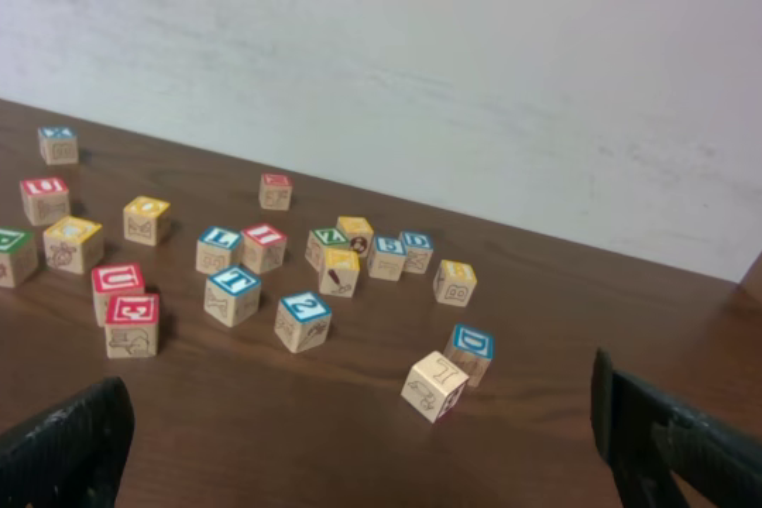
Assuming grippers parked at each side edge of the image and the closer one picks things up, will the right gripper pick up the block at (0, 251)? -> no
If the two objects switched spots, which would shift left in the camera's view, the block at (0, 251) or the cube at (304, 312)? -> the cube
